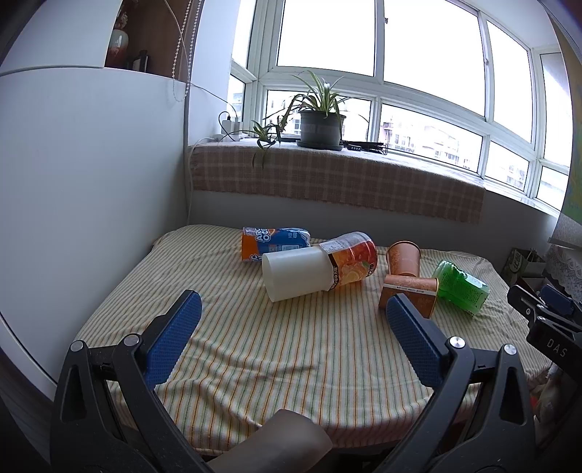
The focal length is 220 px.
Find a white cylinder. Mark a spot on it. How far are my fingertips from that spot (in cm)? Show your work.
Where the fingertips would meet: pixel (291, 289), depth ≈ 13.1 cm
White cylinder: pixel (300, 271), depth ≈ 30.8 cm
Forward = object depth - fingertip depth = 30.8 - 13.1 = 17.7 cm
Right of the fingertips ≈ 1.2 cm
Down from the fingertips ≈ 2.2 cm
Total distance = √(forward² + right² + down²) = √(17.7² + 1.2² + 2.2²) = 17.9 cm
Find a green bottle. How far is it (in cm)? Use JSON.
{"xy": [459, 288], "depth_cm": 29.7}
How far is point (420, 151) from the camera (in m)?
1.196
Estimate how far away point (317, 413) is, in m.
0.167
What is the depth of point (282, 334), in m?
0.267
